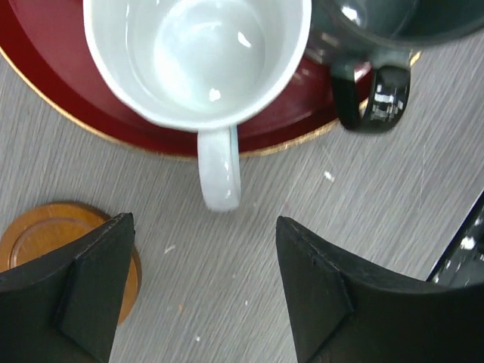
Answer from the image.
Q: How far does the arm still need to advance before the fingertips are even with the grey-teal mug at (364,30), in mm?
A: 38 millimetres.
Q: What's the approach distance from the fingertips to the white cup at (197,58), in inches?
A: 2.4 inches.
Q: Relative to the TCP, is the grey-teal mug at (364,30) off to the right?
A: Yep.
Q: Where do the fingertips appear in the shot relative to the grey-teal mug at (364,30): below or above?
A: Below.
